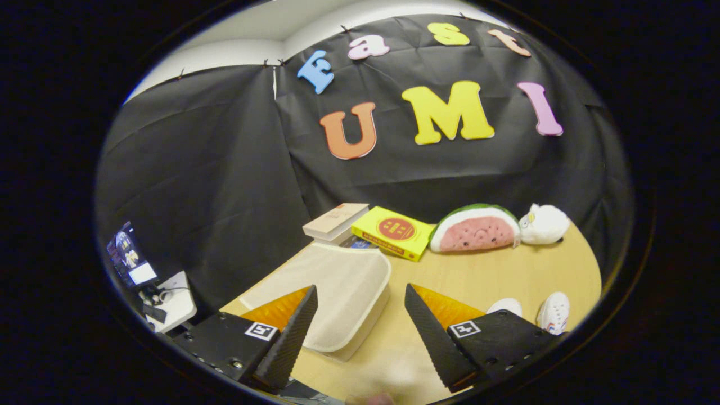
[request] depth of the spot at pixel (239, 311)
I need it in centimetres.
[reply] 36.9 cm
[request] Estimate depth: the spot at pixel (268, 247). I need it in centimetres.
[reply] 96.9 cm
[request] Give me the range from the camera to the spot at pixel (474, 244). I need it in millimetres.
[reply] 471 mm
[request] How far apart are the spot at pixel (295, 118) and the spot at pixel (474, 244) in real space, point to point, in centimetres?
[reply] 126.6 cm
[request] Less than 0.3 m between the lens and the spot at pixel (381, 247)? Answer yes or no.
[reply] No
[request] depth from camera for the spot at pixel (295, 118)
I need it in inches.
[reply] 40.3 in
